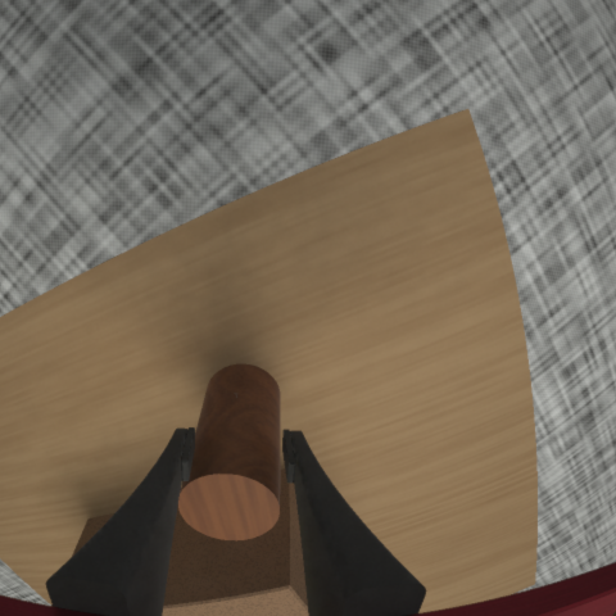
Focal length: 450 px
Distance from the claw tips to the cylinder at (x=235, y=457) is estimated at 0.3 in.
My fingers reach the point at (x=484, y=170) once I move 3.0 in right, 2.9 in up and 0.9 in forward.
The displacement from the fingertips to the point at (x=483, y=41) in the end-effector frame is 2.9 in right, 4.5 in up and 0.6 in forward.
